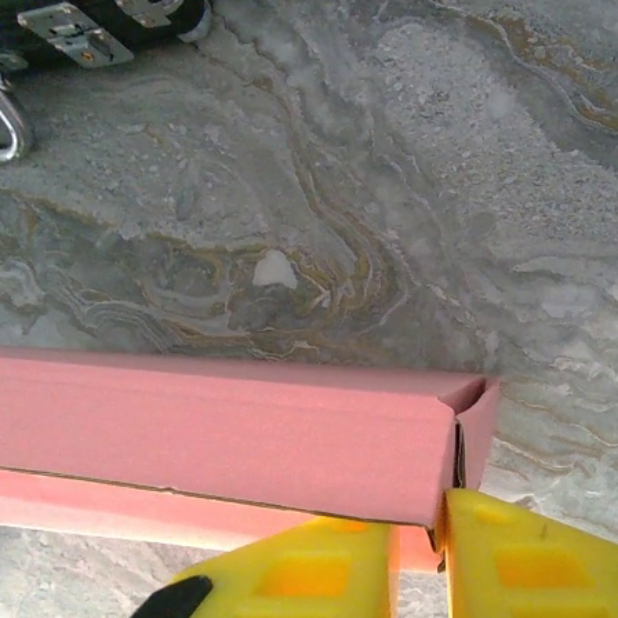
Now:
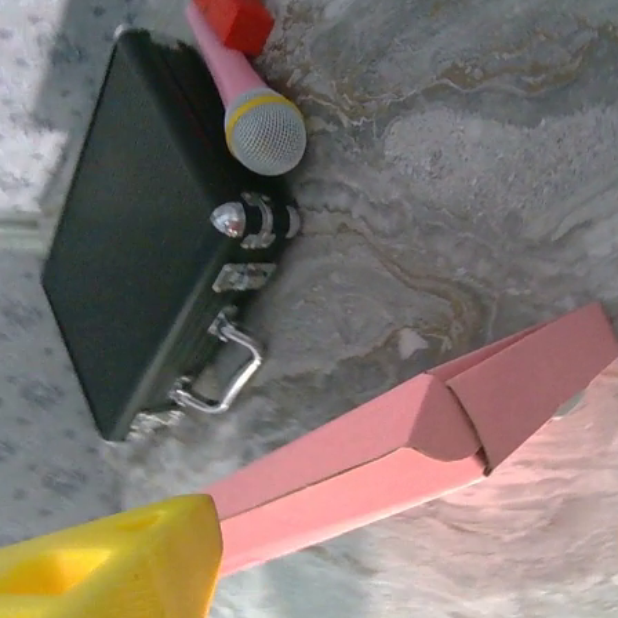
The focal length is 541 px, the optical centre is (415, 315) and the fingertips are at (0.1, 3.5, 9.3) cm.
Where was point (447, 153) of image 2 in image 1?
[455, 103]
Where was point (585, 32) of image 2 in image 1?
out of view
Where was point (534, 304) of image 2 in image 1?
[454, 318]
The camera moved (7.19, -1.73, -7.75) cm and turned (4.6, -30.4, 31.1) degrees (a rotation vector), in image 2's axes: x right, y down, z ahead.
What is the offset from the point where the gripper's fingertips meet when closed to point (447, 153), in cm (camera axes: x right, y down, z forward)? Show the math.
Same point in image 1: (455, 103)
Lens distortion: small
Corrected for the turn = (455, 103) rotated by (-4.6, 30.4, -31.1) degrees = (635, 55)
Disparity in x = 635 - 447 = 188 px
Pixels from centre = 635 - 415 = 220 px
Depth = (focal length * move right - pixels from centre * move ahead) / disparity = (541 * 7.19 - 220 * (-7.75)) / 188 = (3889.79 - (-1705)) / 188 = 5594.79 / 188 = 29.8 cm
Right of the camera = (x - centre x) * depth / focal length = (447 - 415) * 29.8 / 541 = 1.8 cm
Down from the camera = (y - centre y) * depth / focal length = (153 - 315) * 29.8 / 541 = -8.9 cm
From the fingertips = (right, down, depth) - fingertips = (1.8, -8.9, 29.8) - (0.1, 3.5, 9.3) = (1.7, -12.4, 20.5) cm
Would closing now pinch that exact spot? no
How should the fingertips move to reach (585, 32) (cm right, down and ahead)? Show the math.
Same point in image 1: out of view, so can't triangulate
Estimated depth: about 24.5 cm
Right of the camera: about 7.8 cm
Down from the camera: about -13.0 cm
From the fingertips = (right, down, depth) - fingertips = (7.8, -13.0, 24.5) - (0.1, 3.5, 9.3) = (7.7, -16.5, 15.2) cm
Would closing now pinch that exact spot? no
